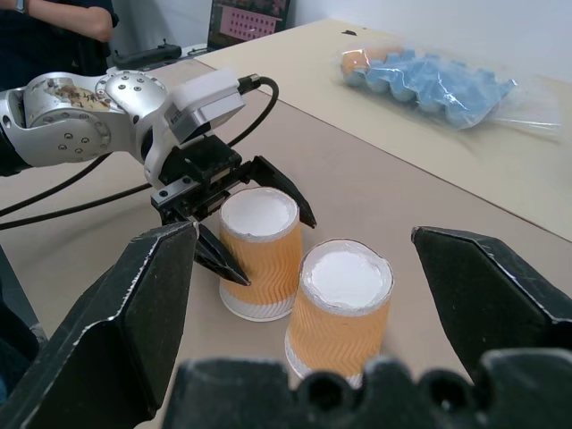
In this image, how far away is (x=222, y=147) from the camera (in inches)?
10.74

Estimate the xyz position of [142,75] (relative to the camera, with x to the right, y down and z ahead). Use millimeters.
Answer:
(-114, -112, 289)

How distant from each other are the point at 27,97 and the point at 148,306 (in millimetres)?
275

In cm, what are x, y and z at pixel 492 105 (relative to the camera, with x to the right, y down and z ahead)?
(29.3, -14.7, 48.7)

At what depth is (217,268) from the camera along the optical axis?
252 mm

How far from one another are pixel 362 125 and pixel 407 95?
0.243ft

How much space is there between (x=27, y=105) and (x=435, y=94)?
1.466 feet

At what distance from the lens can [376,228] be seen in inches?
13.10

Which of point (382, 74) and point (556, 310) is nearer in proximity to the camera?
point (556, 310)

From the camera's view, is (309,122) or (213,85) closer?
(213,85)

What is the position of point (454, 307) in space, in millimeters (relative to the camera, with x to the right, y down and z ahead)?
(40, 22, 82)

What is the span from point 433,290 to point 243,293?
0.601 ft

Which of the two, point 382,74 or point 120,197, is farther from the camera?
point 382,74

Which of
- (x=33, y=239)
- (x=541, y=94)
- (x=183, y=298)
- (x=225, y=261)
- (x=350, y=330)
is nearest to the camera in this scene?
(x=183, y=298)

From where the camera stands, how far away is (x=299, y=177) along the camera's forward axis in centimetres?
39.4

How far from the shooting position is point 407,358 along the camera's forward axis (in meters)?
0.235

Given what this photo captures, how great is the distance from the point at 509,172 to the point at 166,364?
43.7 centimetres

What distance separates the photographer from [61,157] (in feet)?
0.897

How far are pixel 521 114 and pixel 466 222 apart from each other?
10.58 inches

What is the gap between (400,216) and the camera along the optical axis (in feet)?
1.133

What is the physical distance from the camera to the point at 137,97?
10.76 inches

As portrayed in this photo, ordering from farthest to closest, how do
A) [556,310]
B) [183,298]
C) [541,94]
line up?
1. [541,94]
2. [183,298]
3. [556,310]

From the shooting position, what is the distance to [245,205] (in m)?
0.250
